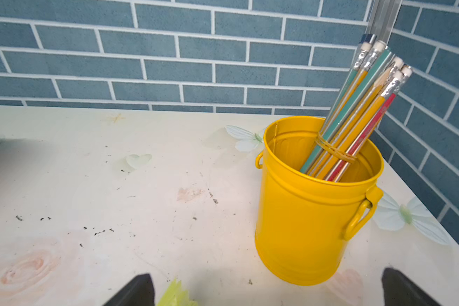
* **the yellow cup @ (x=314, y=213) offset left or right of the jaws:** right by 3.9 cm
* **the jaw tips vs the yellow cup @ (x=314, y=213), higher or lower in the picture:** lower
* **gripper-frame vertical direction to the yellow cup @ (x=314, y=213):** down
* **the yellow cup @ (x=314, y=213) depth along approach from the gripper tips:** 7.2 cm
